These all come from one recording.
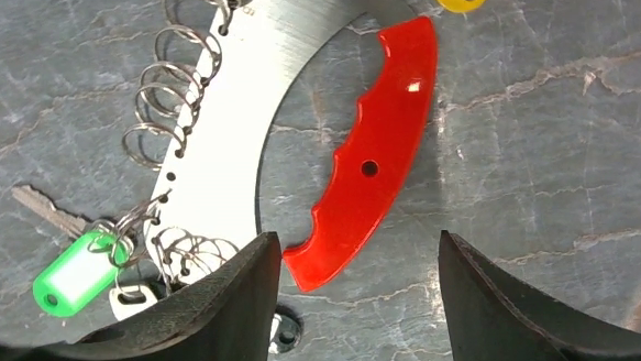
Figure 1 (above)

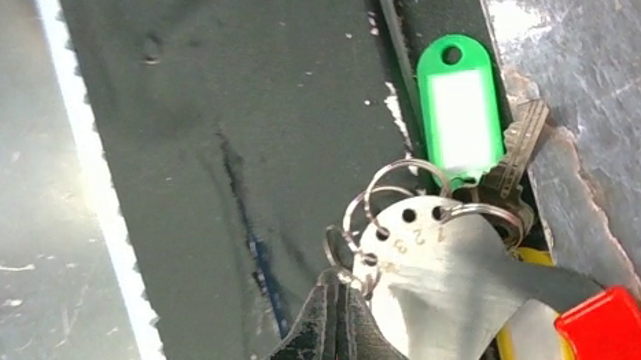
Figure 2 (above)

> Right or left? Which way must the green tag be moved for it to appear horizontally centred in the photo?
left
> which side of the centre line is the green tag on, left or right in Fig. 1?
left
